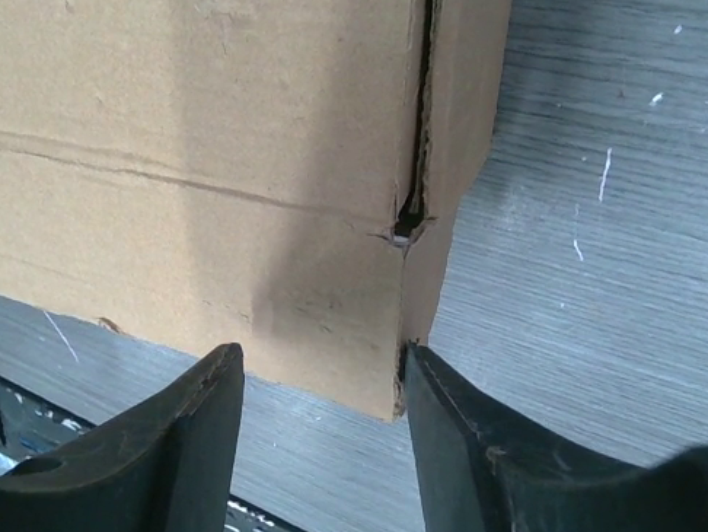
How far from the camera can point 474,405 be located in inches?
3.87

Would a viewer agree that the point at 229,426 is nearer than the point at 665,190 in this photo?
Yes

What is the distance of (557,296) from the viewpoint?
204 mm

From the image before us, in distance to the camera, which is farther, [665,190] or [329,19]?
[665,190]

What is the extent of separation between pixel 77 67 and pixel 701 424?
8.97 inches

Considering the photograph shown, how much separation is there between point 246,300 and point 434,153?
61mm

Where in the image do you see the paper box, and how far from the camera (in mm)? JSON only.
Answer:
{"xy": [146, 102], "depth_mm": 134}

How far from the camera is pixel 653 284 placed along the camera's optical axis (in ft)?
0.615

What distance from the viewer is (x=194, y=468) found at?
9.4 cm

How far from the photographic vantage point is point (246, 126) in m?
0.125

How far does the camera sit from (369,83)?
0.359 ft

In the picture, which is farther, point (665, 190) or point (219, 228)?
point (665, 190)

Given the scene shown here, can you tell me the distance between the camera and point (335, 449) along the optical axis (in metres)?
0.298

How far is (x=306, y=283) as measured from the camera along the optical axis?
0.136 metres

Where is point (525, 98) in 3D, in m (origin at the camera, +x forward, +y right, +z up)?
(0.176, 0.051, 0.050)

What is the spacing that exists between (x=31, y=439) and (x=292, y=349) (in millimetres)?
413

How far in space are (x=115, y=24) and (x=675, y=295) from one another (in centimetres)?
17.9

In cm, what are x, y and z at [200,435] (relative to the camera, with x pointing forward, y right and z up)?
(9.8, -2.7, -3.0)
